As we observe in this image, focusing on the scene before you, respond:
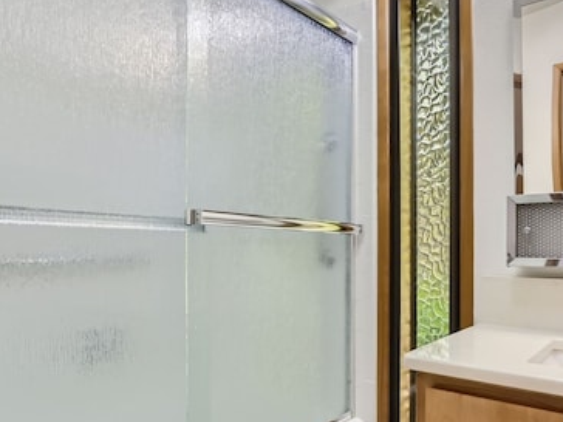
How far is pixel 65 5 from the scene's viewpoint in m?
1.10

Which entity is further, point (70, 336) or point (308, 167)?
point (308, 167)

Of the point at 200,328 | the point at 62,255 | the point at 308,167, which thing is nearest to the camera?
the point at 62,255

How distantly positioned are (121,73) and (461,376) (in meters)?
1.02

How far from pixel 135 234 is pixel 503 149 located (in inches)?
42.4

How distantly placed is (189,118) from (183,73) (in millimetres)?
112

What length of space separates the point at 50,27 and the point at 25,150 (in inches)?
10.5

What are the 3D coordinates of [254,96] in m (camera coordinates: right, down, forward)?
(-0.08, -0.34, 1.49)

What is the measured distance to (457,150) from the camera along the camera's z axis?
1555 millimetres

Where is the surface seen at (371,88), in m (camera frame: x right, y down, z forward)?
(0.33, -0.43, 1.77)

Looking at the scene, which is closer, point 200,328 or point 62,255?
point 62,255

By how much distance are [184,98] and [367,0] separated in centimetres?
89

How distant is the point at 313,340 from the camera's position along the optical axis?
165cm

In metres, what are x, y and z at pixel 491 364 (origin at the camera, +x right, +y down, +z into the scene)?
(0.43, 0.32, 0.96)

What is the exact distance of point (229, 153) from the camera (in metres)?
1.40

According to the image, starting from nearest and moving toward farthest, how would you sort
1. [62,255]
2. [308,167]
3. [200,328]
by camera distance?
[62,255]
[200,328]
[308,167]

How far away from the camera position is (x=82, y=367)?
3.58 feet

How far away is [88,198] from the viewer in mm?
1116

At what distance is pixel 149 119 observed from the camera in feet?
4.03

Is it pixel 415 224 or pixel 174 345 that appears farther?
pixel 415 224

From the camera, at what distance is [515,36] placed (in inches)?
56.3

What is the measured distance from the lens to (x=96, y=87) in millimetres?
1143

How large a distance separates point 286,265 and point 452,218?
56 centimetres
